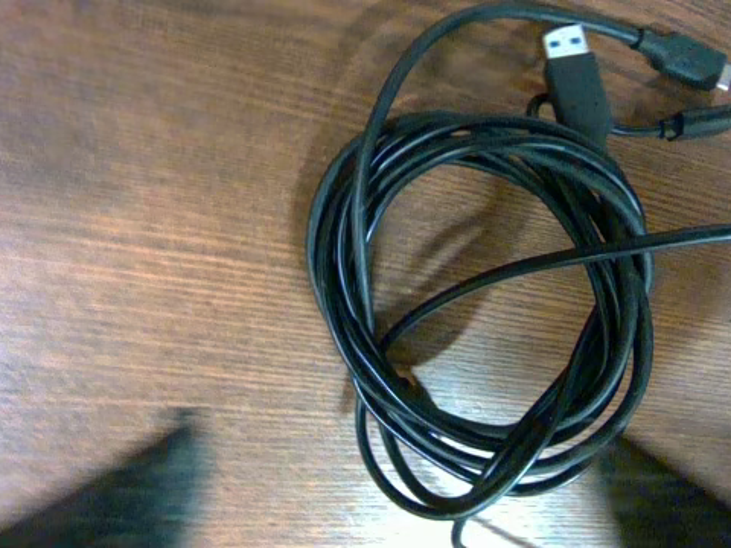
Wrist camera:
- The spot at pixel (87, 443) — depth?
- about 152 millimetres
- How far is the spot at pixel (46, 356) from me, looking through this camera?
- about 145 millimetres
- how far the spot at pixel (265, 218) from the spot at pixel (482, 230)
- about 67 millimetres
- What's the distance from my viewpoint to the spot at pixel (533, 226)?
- about 160 millimetres
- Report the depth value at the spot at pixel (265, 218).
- about 146 millimetres
